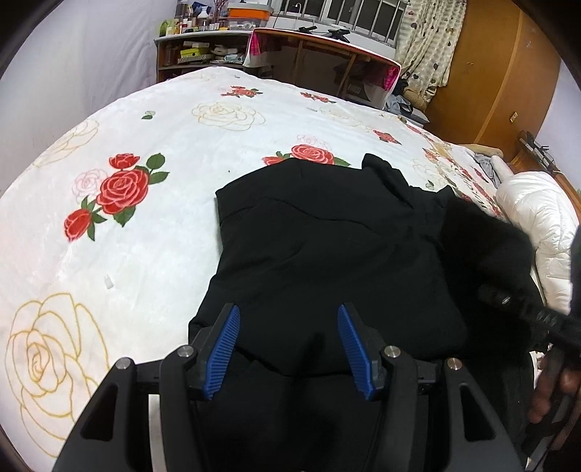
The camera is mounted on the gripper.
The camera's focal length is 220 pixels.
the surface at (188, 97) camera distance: 46.2 cm.
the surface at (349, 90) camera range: 123.0 cm.
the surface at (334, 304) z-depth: 16.8 cm.
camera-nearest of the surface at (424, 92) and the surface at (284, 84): The surface at (284, 84).
